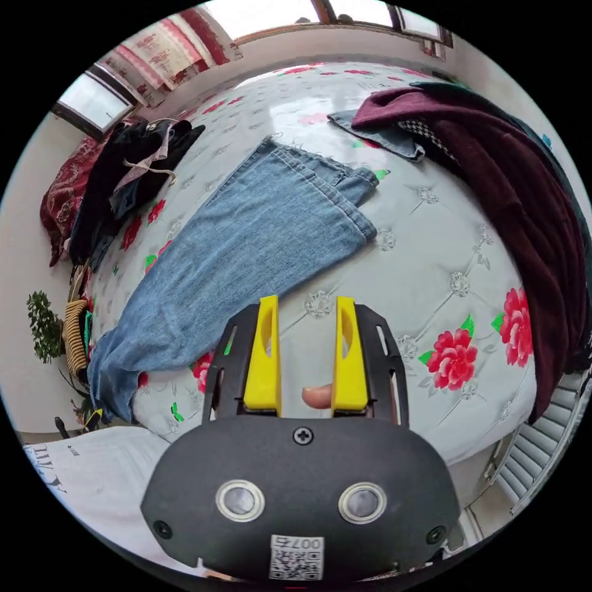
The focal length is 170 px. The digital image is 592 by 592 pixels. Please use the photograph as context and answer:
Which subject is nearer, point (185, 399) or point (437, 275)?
point (437, 275)

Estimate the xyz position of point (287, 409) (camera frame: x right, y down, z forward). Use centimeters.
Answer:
(-1.5, 15.6, 22.5)

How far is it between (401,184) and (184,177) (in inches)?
23.42

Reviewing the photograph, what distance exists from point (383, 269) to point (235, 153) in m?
0.47

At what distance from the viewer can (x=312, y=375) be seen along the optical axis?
0.737 ft

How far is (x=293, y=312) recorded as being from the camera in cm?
24.3

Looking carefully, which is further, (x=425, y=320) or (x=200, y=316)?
(x=200, y=316)

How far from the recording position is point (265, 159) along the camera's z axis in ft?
0.98

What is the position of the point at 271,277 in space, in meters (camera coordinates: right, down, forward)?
(-0.039, -0.036, 0.254)

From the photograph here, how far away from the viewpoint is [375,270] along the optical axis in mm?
225

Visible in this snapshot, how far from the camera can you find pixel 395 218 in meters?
0.23

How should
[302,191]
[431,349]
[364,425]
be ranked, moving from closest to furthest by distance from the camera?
[364,425], [431,349], [302,191]

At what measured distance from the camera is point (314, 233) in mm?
246

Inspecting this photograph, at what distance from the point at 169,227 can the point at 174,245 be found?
0.346ft

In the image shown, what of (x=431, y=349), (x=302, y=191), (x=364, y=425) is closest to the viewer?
(x=364, y=425)

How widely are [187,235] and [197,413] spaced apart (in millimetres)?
360

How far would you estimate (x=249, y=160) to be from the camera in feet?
1.02

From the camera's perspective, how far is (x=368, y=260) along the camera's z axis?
0.23m

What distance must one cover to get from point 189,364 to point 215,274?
173mm

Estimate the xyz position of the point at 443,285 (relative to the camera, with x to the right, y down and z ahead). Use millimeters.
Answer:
(210, -24, 199)

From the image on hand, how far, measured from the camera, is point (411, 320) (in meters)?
0.20

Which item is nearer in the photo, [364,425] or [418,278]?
[364,425]

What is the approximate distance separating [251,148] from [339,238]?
0.37m
